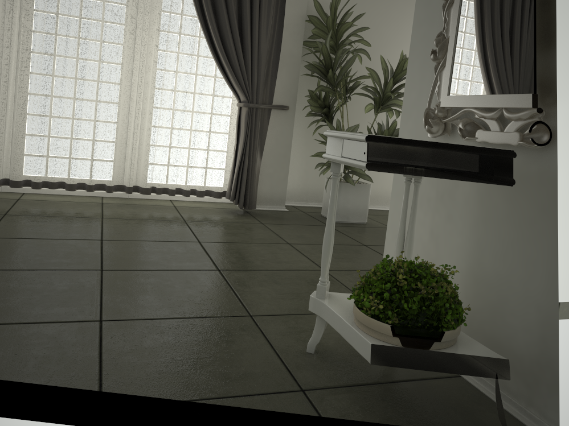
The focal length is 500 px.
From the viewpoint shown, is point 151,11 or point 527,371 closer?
point 527,371

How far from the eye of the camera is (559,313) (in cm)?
283

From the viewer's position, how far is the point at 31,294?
2113mm

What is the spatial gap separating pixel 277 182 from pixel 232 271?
206 centimetres

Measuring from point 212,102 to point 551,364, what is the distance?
335 centimetres

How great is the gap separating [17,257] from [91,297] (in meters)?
0.67

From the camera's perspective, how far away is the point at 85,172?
4078 millimetres

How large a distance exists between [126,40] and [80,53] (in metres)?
0.37

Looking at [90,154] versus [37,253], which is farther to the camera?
[90,154]

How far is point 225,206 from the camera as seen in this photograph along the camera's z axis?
181 inches

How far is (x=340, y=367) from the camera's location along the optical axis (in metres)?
1.78

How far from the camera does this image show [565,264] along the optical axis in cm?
278

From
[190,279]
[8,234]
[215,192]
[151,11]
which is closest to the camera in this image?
[190,279]

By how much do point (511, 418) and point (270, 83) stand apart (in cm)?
331

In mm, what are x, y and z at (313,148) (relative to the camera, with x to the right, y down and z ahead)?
(294, -657, 5054)

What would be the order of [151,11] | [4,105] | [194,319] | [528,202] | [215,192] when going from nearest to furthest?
[528,202] < [194,319] < [4,105] < [151,11] < [215,192]

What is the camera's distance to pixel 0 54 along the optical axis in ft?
12.1

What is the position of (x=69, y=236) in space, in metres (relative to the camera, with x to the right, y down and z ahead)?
(-1.29, 0.14, 3.05)

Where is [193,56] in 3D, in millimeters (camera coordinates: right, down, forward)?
(-769, -1331, 4166)

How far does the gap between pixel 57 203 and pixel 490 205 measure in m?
3.33

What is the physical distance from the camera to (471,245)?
5.96 feet

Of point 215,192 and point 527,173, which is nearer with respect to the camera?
point 527,173

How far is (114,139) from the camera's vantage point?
402 cm
